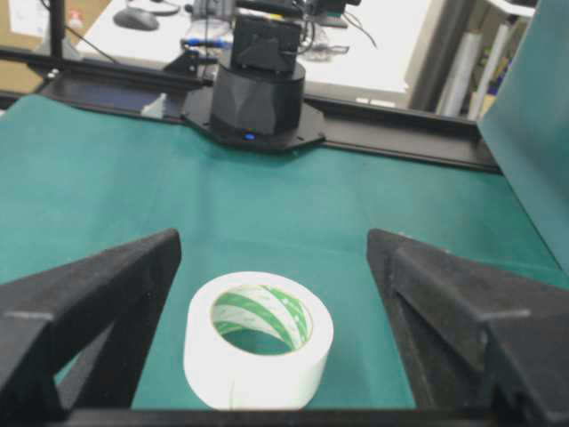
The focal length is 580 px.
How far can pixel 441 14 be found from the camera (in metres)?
2.980

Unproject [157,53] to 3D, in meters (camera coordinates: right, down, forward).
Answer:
(-0.276, -0.377, 1.298)

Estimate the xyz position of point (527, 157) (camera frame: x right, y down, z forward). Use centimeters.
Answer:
(34.5, -8.9, 80.9)

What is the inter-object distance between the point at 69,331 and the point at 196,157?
0.677 m

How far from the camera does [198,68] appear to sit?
42.76 inches

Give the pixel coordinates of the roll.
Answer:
[259, 351]

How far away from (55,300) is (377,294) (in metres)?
0.496

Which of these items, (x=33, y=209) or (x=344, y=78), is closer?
(x=33, y=209)

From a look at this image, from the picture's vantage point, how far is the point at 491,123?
0.941 m

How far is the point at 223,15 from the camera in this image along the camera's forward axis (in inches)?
61.54

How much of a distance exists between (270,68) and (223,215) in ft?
0.874

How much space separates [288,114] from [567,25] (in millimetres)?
394

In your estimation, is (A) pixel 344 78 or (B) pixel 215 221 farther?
(A) pixel 344 78

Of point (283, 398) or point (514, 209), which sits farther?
point (514, 209)

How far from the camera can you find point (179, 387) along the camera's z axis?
435 mm

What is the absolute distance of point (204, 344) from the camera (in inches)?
15.82

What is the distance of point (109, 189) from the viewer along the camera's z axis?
2.156 ft

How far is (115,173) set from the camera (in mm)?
688
